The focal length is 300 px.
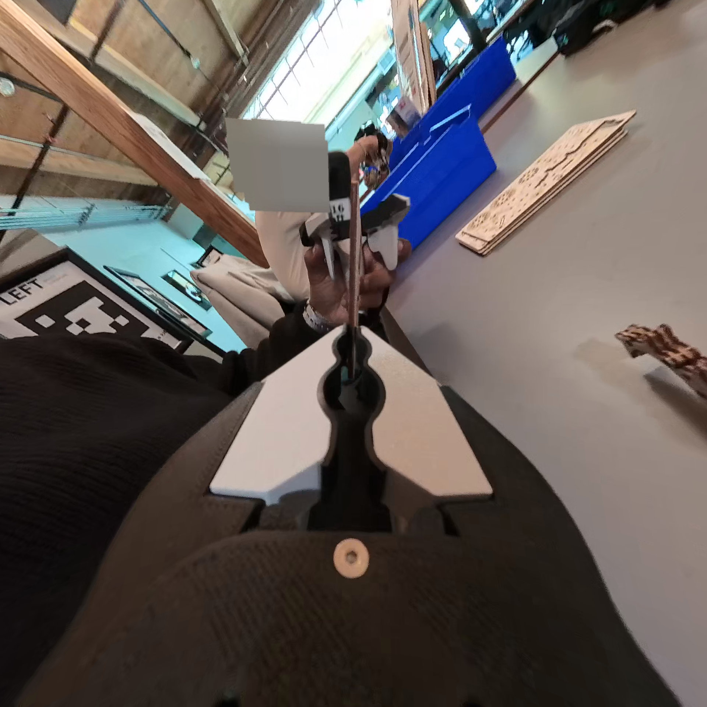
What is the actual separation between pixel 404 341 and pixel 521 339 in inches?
6.03

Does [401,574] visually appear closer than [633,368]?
Yes

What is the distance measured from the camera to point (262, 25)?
456.4 cm

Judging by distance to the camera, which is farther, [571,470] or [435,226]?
[435,226]

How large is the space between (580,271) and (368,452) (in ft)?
0.804

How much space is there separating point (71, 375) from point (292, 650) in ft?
1.084

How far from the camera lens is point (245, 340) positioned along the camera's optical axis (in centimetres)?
120.1

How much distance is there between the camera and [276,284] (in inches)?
56.19

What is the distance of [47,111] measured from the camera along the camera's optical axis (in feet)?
9.931

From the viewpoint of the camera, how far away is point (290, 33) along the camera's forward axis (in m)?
4.781

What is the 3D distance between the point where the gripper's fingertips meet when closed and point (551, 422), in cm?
13.1

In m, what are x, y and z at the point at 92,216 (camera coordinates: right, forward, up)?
(-3.481, 3.963, 1.828)

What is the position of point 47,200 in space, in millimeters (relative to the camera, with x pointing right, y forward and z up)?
(-3813, 3698, 1912)

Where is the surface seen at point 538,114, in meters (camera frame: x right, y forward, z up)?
(0.319, 0.512, 0.412)

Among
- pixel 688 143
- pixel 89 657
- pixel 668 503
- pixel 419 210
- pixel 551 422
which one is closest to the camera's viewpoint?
pixel 89 657

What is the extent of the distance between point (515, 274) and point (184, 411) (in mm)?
345

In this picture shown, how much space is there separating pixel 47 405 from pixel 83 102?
2.137 metres

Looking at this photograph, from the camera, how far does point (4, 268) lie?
324.6 centimetres

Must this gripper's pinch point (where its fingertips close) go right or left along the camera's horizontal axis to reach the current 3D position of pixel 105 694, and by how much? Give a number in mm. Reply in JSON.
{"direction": "left", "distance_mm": 31}

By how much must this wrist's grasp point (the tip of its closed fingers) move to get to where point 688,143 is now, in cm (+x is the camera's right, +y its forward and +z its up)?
(25.8, 7.6, 14.7)

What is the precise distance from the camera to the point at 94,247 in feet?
12.434

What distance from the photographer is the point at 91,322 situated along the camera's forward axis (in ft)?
1.985

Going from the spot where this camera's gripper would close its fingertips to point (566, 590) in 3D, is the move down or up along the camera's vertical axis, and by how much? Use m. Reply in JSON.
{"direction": "down", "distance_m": 0.054}

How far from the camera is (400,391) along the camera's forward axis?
92 mm

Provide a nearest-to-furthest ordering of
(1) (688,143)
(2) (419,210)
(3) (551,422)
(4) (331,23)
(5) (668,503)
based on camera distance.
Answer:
(5) (668,503) < (3) (551,422) < (1) (688,143) < (2) (419,210) < (4) (331,23)

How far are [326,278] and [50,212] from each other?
475.0cm
